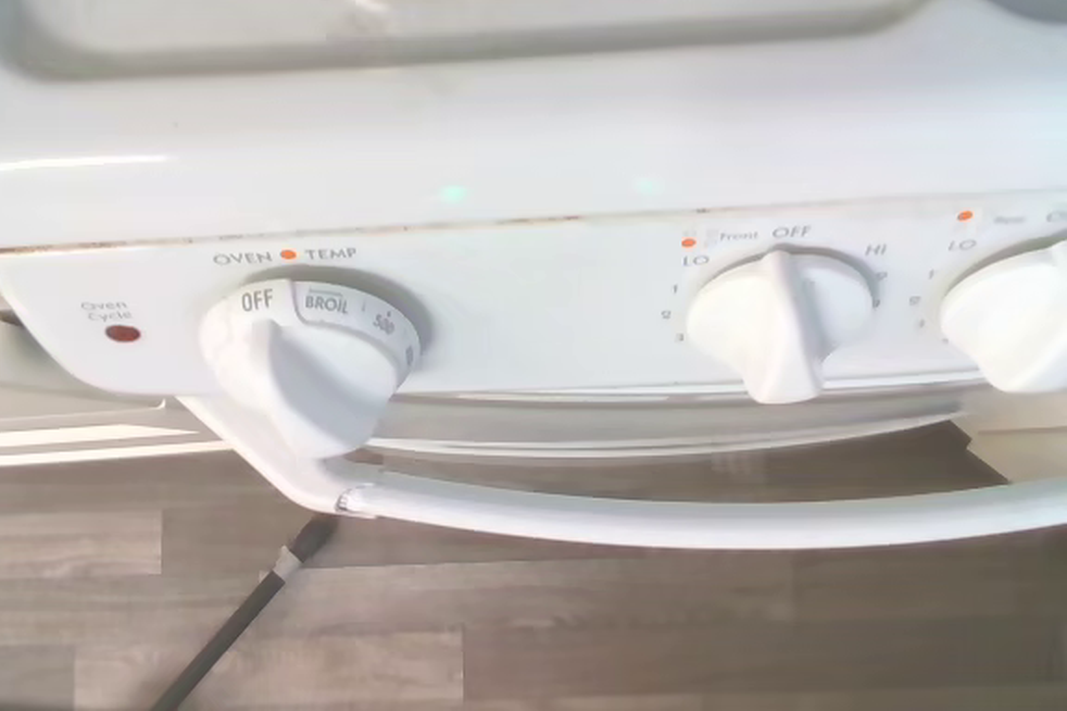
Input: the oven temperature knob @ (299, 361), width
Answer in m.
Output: 0.054 m
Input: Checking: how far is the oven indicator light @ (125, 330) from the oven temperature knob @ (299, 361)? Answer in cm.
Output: 6.0 cm
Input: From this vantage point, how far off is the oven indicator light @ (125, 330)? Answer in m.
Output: 0.319 m
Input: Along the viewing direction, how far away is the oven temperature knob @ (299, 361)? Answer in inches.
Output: 11.6 in
